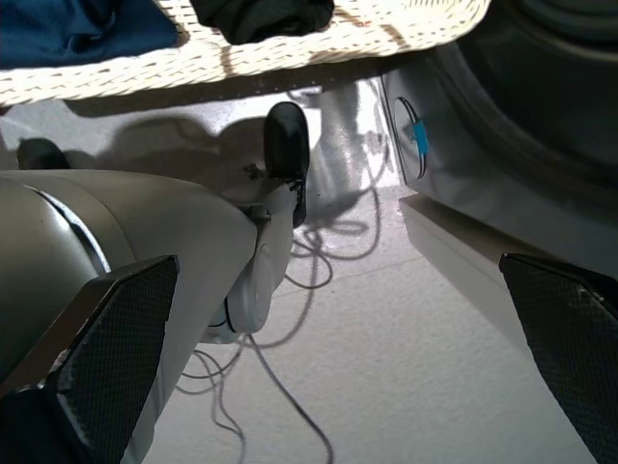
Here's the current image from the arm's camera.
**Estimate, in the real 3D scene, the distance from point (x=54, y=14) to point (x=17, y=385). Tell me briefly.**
~9.6 inches

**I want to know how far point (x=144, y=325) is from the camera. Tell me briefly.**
About 3.4 inches.

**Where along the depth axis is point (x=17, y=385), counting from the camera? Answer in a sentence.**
I'd say 2.2 inches.

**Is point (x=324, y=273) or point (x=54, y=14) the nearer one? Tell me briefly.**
Closer: point (x=54, y=14)

